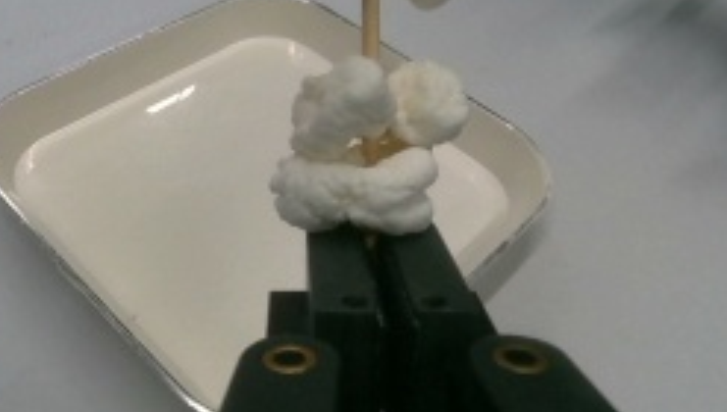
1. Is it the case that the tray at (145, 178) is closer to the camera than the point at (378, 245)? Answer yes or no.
No
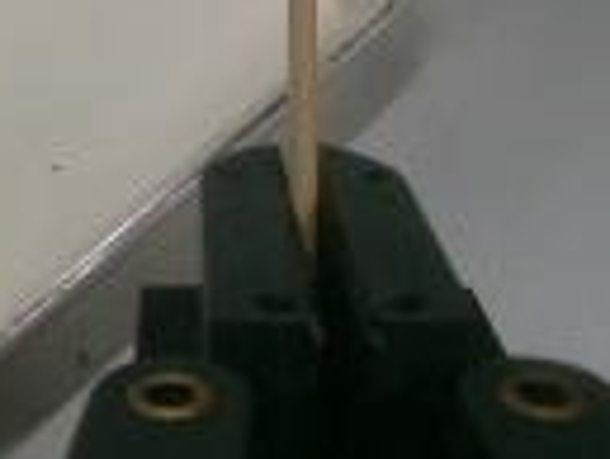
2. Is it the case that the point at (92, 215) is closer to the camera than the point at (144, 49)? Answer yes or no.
Yes
